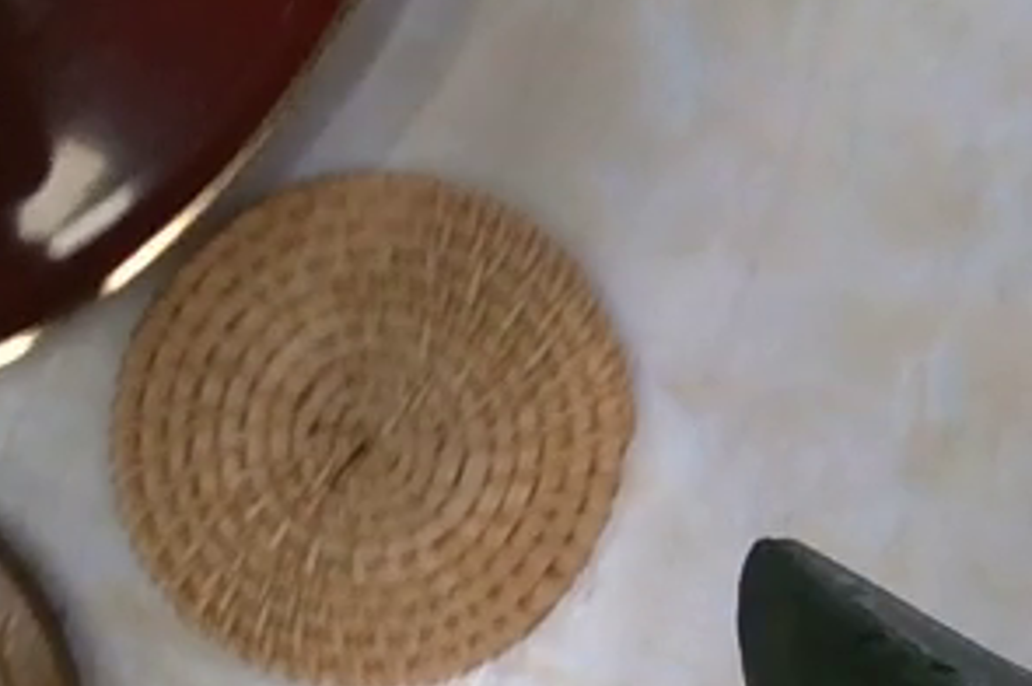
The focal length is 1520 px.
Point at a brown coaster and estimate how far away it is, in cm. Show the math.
Position in the image: (372, 428)
Opposite edges: (214, 636), (534, 225)
Span in pixels = √((534 - 214)² + (636 - 225)²) = 521 px
Actual span ≈ 10.0 cm
Depth = focal length × actual span / span in pixels = 1520 × 10.0 / 521 = 29.2 cm
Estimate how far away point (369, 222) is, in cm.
28.9
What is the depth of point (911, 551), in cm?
29.3
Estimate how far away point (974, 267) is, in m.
0.29
